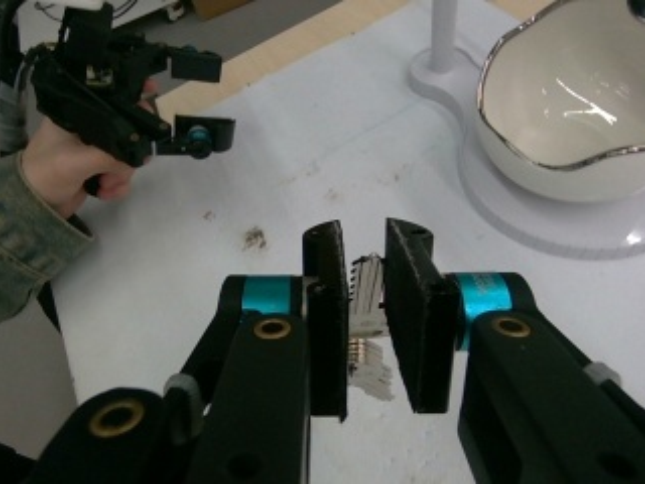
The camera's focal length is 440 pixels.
distant one of pixel 585,303, pixel 152,35 - pixel 152,35
depth of pixel 138,368 - 0.317 m
pixel 337,132 distance from lens - 0.404 m
spatial distance pixel 256,232 to pixel 472,257 - 0.169 m
